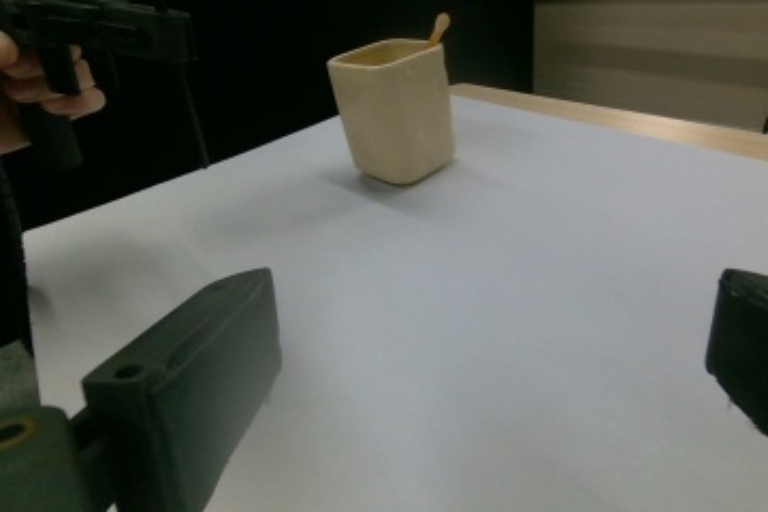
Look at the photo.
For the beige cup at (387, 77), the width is 9.8 centimeters.
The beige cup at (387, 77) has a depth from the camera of 36.6 centimeters.
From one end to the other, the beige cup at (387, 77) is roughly 13.9 centimeters.
